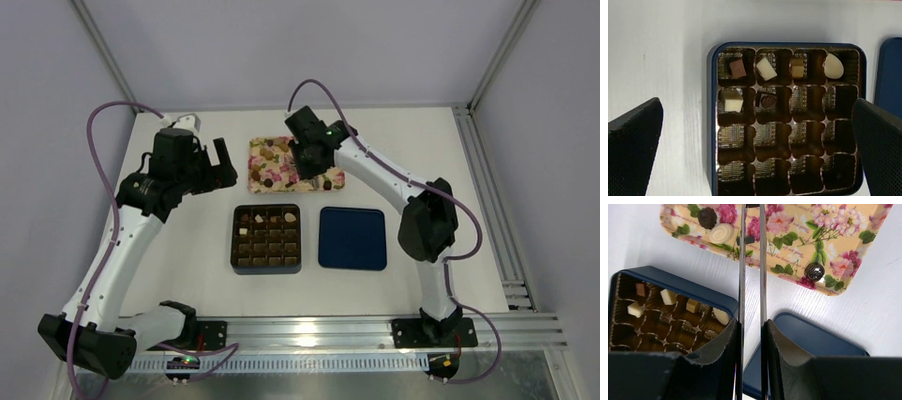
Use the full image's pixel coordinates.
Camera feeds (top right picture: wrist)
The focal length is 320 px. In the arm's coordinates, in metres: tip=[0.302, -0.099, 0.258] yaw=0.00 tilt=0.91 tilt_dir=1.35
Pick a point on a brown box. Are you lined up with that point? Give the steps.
Brown box: pixel (712, 133)
Spot straight below the gripper: (708, 87)
Error right in the picture ≈ 0.003 m
Error up in the picture ≈ -0.049 m
Picture right, in the arm's axes = (cos(yaw), sin(yaw)) = (cos(0.00), sin(0.00)) = (1.000, 0.000)
Picture up, in the arm's axes = (-sin(yaw), cos(yaw)) = (0.000, 1.000)
Move = error right × picture right + error up × picture up = 0.003 × (1.000, 0.000) + (-0.049) × (0.000, 1.000) = (0.003, -0.049) m
New position = tip + move = (0.302, -0.099) + (0.003, -0.049) = (0.305, -0.148) m
Distance to move = √(0.003² + (-0.049)²) = 0.049 m
Lined up (within 0.02 m)? 0.049 ≥ 0.02, so no
